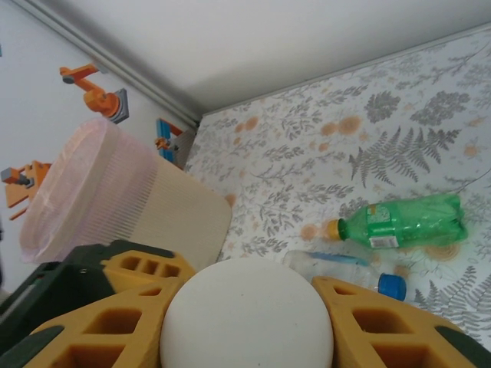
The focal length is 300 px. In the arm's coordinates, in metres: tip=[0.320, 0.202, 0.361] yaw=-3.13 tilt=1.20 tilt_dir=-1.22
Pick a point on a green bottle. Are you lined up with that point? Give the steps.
Green bottle: pixel (428, 220)
Where the gripper would land if it went straight down: (248, 293)
Offset right in the image ≈ 0.022 m
Offset up in the image ≈ 0.133 m
Image right, in the arm's axes = (cos(yaw), sin(yaw)) = (cos(-3.13), sin(-3.13)) = (-1.000, -0.012)
Image up, in the arm's axes = (-sin(yaw), cos(yaw)) = (0.012, -1.000)
Move = offset right × image right + offset up × image up = 0.022 × (-1.000, -0.012) + 0.133 × (0.012, -1.000) = (-0.020, -0.133) m
New position = tip + move = (0.320, 0.202) + (-0.020, -0.133) = (0.300, 0.069) m
Length of the move = √((-0.020)² + (-0.133)²) = 0.134 m
Lined up (within 0.02 m)? 0.134 ≥ 0.02, so no
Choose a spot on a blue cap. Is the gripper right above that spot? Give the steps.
Blue cap: pixel (391, 285)
Where the gripper would land if it went straight down: (248, 293)
Offset right in the image ≈ -0.039 m, ignoring height (the point only appears right of the landing spot because of the viewpoint)
Offset up in the image ≈ 0.075 m
Image right, in the arm's axes = (cos(yaw), sin(yaw)) = (cos(-3.13), sin(-3.13)) = (-1.000, -0.012)
Image up, in the arm's axes = (-sin(yaw), cos(yaw)) = (0.012, -1.000)
Move = offset right × image right + offset up × image up = -0.039 × (-1.000, -0.012) + 0.075 × (0.012, -1.000) = (0.040, -0.075) m
New position = tip + move = (0.320, 0.202) + (0.040, -0.075) = (0.360, 0.127) m
Length of the move = √(0.040² + (-0.075)²) = 0.085 m
Lined up (within 0.02 m)? 0.085 ≥ 0.02, so no
